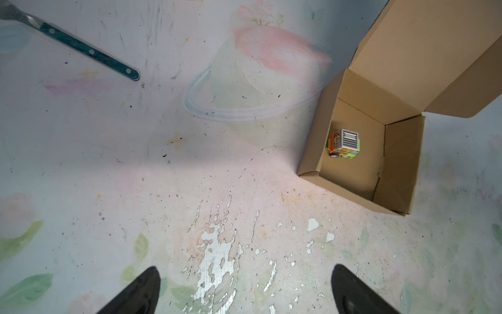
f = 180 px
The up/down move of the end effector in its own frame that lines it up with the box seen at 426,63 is 10.3 cm up.
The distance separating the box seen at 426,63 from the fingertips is 33.8 cm.
